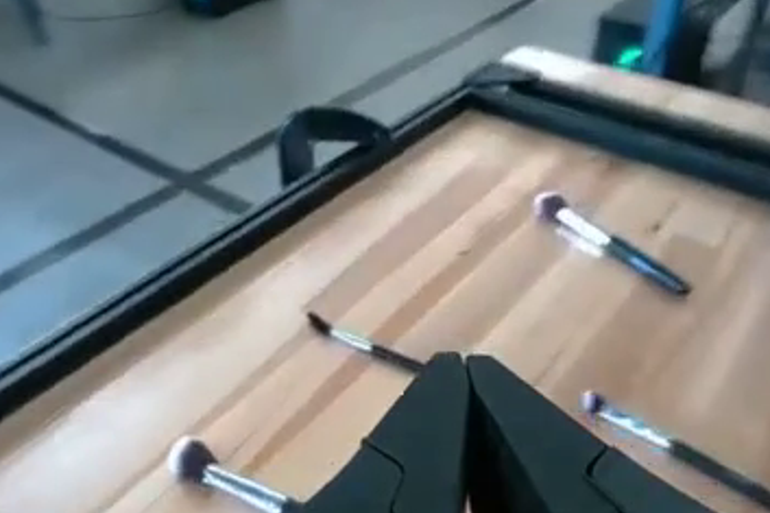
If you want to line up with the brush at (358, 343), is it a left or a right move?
Left, no doubt.

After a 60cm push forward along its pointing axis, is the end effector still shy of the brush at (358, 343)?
No.

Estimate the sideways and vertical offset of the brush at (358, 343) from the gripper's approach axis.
Shift 4.3cm left and 14.2cm down.

